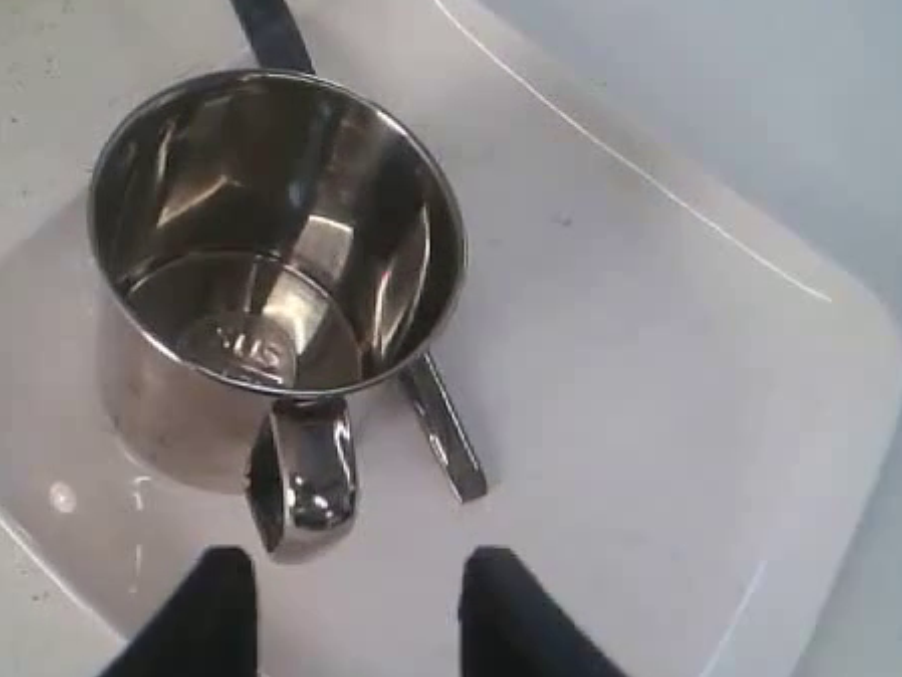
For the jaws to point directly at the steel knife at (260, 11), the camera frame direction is up.
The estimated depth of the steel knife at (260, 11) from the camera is 12.9 inches.
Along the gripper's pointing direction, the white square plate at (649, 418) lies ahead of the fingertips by 7.1 inches.
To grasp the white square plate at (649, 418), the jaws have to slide right.
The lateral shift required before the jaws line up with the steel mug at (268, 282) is 1.0 inches to the left.
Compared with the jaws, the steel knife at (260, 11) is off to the left.
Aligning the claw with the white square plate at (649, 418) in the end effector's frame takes 3.6 inches to the right and 2.1 inches down.
